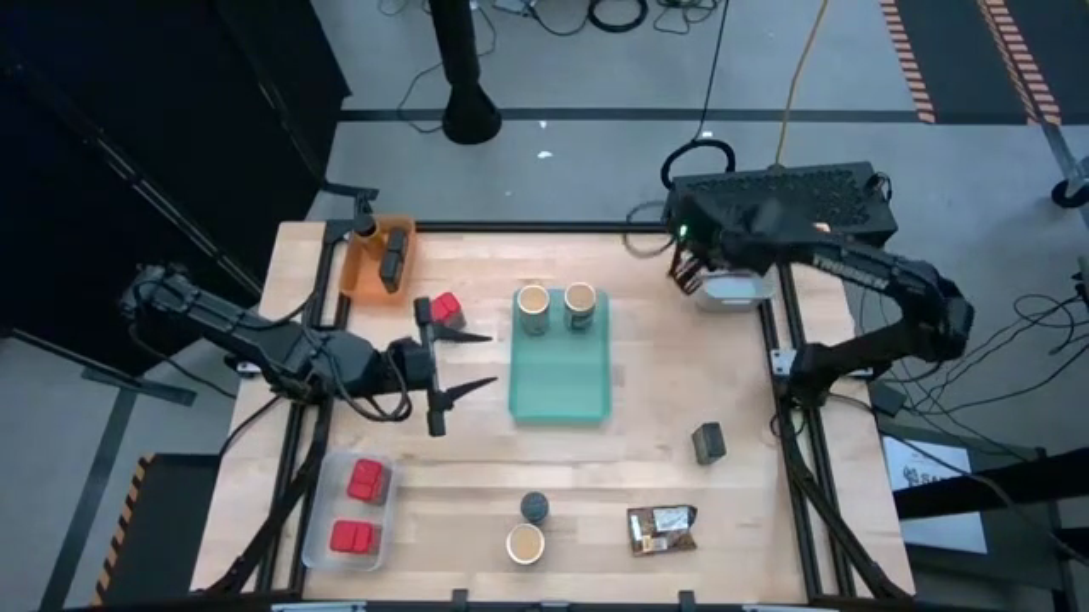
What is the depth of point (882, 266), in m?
0.654
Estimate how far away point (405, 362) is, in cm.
64.0
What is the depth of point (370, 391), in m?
0.688
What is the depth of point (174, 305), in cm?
67.6
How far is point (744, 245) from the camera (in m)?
0.699
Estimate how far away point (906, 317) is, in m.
0.667
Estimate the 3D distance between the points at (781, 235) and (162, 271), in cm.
82.0
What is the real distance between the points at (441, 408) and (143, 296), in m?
0.427
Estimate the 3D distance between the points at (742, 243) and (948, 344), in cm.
27.4
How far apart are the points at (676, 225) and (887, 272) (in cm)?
26.2
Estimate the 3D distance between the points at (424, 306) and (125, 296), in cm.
40.1
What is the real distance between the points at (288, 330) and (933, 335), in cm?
79.6
